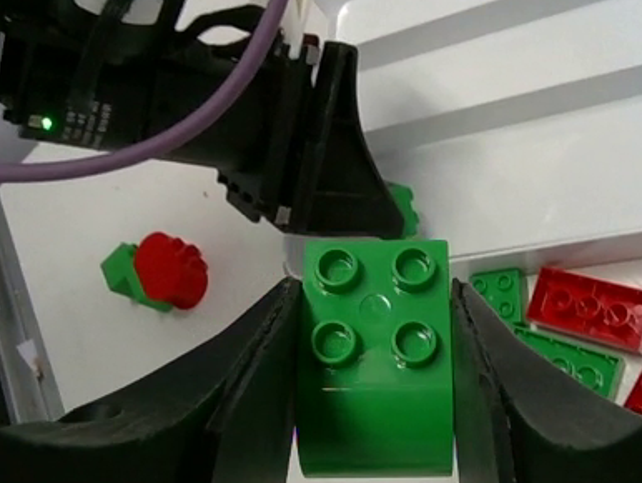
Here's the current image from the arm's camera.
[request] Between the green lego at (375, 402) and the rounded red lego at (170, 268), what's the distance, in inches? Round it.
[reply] 16in
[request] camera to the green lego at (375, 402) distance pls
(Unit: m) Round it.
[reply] 0.13m
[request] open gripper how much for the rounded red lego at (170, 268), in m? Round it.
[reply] 0.06m
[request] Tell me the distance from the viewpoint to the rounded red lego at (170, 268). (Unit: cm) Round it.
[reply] 50cm
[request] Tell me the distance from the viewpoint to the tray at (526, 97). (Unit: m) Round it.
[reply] 0.41m
